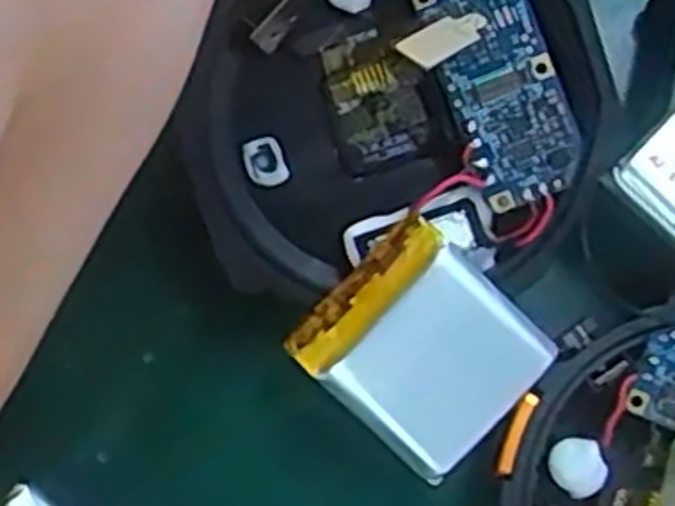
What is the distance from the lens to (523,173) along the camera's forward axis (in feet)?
0.383

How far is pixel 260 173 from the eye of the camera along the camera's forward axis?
4.76 inches

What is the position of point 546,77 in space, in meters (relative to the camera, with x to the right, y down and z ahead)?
(0.024, -0.020, 0.116)

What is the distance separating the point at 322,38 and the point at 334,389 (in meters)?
0.041

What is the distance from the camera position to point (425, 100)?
119 mm

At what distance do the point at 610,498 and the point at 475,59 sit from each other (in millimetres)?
52

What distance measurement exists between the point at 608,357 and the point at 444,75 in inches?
1.46

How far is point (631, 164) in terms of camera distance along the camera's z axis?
113mm

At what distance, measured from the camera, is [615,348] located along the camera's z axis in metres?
0.115

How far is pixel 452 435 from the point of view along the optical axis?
4.41 inches

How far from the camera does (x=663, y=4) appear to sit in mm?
130

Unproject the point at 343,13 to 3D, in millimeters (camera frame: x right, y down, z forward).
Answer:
(1, -29, 117)

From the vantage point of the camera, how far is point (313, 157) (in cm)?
12.1

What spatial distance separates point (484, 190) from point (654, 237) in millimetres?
19

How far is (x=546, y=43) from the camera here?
4.53 inches

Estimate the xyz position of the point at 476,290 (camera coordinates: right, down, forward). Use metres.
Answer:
(0.015, 0.004, 0.112)
